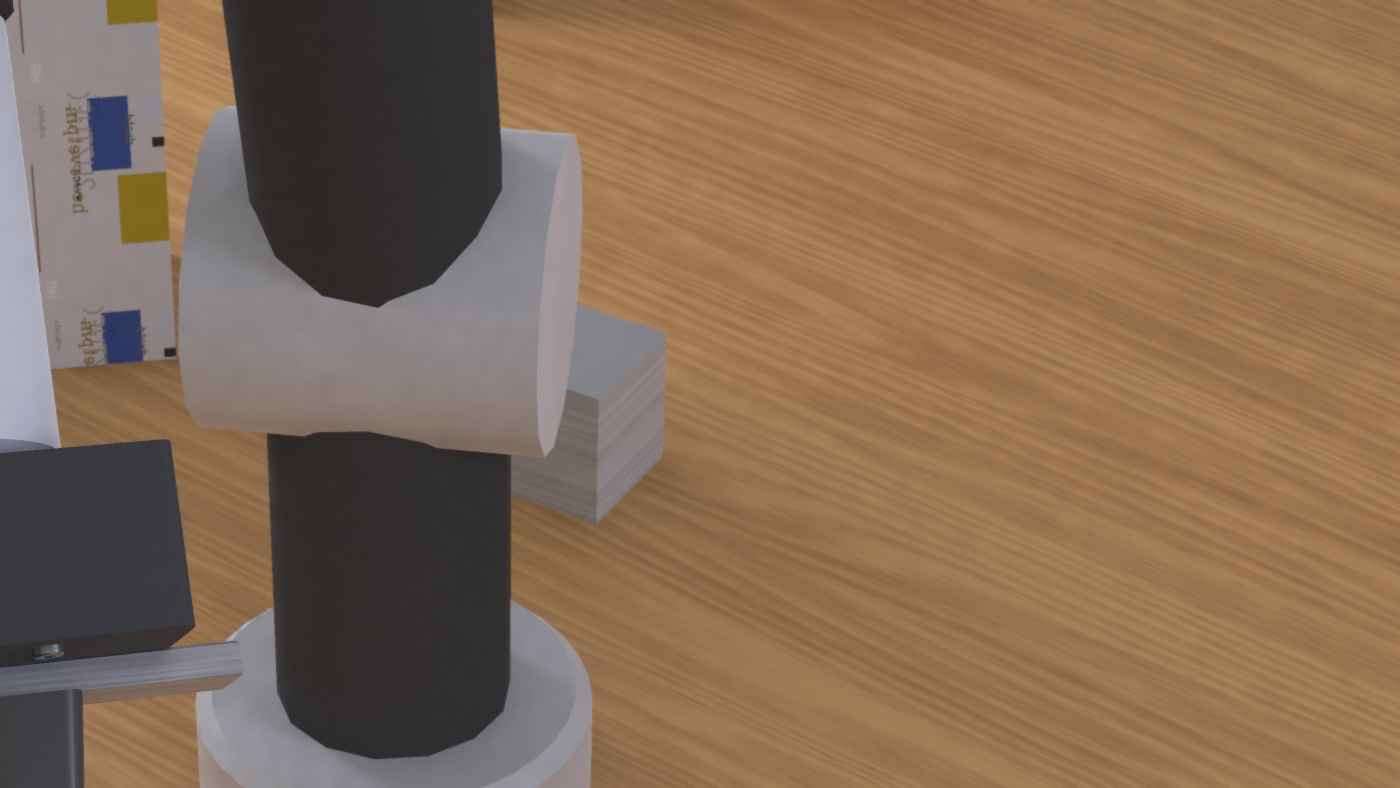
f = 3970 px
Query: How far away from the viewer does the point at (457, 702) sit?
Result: approximately 95 cm
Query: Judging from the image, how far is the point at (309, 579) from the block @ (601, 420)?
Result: approximately 16 cm
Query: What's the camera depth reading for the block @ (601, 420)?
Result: approximately 107 cm
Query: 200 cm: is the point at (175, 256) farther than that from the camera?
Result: no
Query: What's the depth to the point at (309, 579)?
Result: approximately 93 cm
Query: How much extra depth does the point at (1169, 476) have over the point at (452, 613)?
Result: approximately 19 cm
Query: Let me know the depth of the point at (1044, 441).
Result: approximately 113 cm
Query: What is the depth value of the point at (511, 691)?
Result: approximately 97 cm
